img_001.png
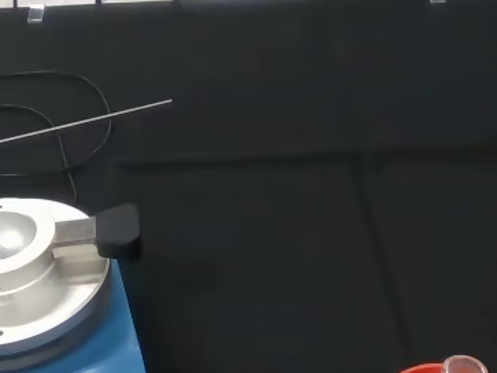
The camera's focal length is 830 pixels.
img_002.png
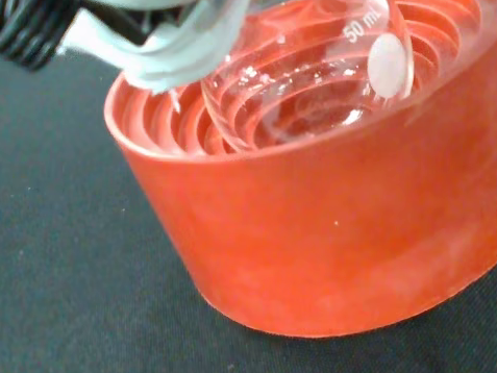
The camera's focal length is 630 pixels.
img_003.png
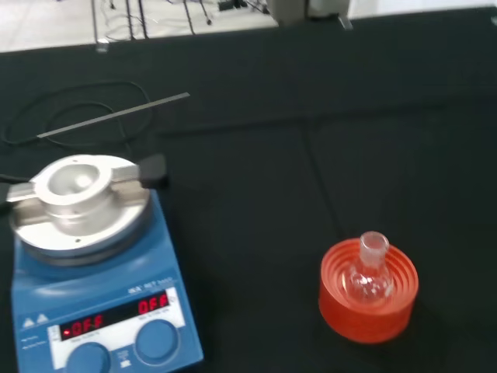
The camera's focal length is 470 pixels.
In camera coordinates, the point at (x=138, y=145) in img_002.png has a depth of 13.0 centimeters.
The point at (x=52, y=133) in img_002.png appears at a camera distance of 26.8 centimeters.
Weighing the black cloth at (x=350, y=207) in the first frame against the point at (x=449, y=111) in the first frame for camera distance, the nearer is the black cloth at (x=350, y=207) in the first frame.
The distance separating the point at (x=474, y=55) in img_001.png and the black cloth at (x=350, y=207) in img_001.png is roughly 30.5 centimeters.
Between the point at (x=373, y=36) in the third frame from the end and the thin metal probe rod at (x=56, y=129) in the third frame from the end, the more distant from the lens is the point at (x=373, y=36) in the third frame from the end.
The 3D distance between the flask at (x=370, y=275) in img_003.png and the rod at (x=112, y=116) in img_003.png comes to 50.3 centimeters.
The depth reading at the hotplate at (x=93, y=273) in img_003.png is 47.5 centimeters.
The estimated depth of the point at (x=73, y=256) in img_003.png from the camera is 47.1 centimeters.
